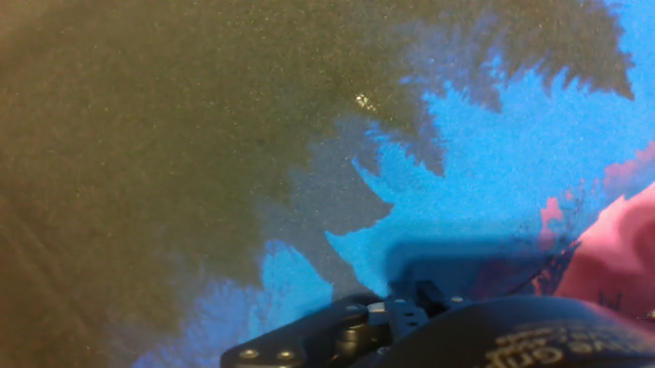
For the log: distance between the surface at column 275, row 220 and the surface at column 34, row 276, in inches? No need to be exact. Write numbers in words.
Five inches
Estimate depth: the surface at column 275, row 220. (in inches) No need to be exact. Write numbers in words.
Nine inches
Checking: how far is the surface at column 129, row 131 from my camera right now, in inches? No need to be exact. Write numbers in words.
Nine inches
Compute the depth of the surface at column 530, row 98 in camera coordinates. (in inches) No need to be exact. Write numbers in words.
Nine inches
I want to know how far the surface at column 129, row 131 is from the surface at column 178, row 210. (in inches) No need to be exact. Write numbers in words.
Two inches
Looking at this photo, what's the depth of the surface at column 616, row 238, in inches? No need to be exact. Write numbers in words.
Eight inches
